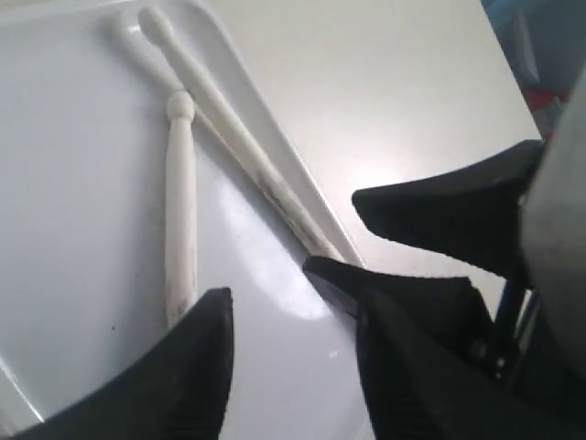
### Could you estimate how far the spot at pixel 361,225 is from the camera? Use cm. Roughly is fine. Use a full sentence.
Seen from the camera, the spot at pixel 361,225 lies at a depth of 31 cm.

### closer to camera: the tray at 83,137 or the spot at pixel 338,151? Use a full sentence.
Depth-wise, of the tray at 83,137 and the spot at pixel 338,151, the nearer is the tray at 83,137.

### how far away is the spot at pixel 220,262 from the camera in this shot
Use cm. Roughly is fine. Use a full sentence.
Relative to the camera, the spot at pixel 220,262 sits at a depth of 23 cm.

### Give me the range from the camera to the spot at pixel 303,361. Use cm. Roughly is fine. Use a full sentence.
The spot at pixel 303,361 has a depth from the camera of 24 cm.

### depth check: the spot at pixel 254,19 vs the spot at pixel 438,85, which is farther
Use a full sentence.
Of the spot at pixel 254,19 and the spot at pixel 438,85, the more remote from the camera is the spot at pixel 438,85.

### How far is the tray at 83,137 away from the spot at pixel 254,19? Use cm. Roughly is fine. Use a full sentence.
The 3D distance between the tray at 83,137 and the spot at pixel 254,19 comes to 15 cm.

